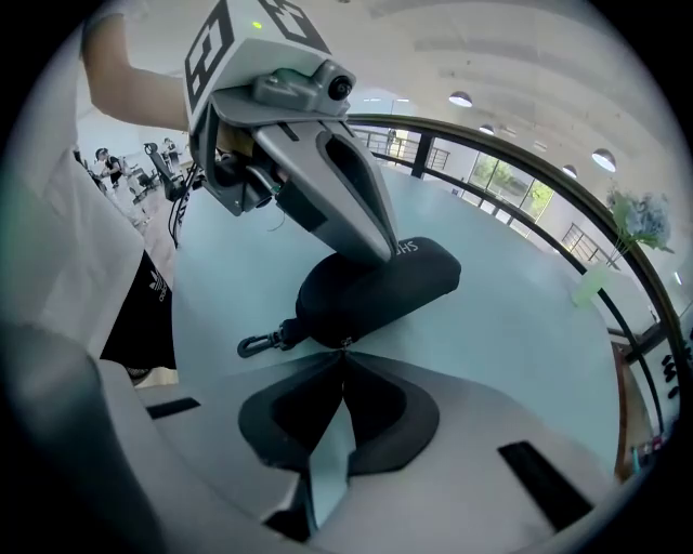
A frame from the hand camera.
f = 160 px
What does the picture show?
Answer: Two gripper devices meet around a black zip-up style case on a pale blue-green table, in a bright room with a railing and gym-like equipment in the background.
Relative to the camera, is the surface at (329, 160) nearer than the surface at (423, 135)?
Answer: yes
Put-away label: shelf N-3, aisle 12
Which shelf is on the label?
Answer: The label says shelf N-3.
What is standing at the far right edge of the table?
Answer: It is a pale green vase holding bluish flowers.
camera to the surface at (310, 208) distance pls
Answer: 0.096 m
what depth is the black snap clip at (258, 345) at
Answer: 0.116 m
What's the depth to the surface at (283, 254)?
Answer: 0.194 m
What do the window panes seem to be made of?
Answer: Clear glass
